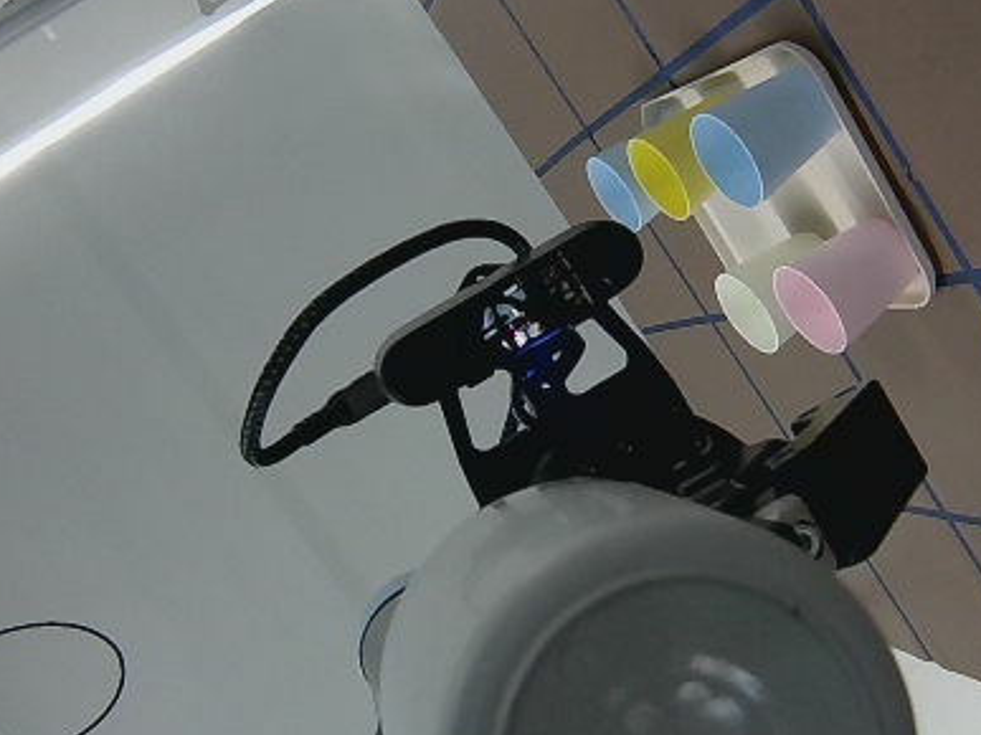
A gripper closing on the pink cup located at (840, 290) needs an opening of about 6.4 cm.
A ruler laid along the pink cup located at (840, 290) would read about 10.0 cm.
The physical length of the blue cup located at (756, 140) comes to roughly 10.1 cm.
